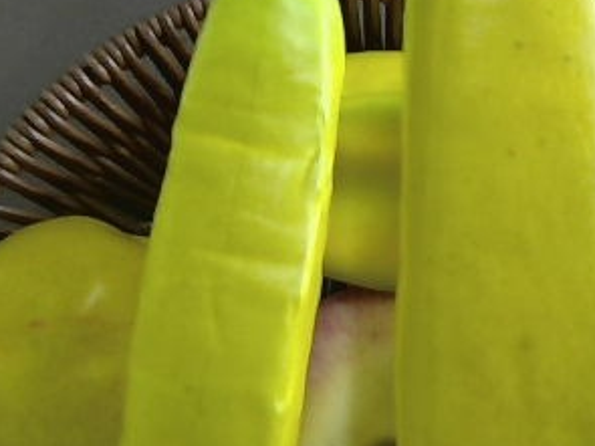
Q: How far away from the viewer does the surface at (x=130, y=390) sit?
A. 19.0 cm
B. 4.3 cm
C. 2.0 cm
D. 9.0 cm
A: A
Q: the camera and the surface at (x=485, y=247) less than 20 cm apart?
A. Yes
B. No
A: A
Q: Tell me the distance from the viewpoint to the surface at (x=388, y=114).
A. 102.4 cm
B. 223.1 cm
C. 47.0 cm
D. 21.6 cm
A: D
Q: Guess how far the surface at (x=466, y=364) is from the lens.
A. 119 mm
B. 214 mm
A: A
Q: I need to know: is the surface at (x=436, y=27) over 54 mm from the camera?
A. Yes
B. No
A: A
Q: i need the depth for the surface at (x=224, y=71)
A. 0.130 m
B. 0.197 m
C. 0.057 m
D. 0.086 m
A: B
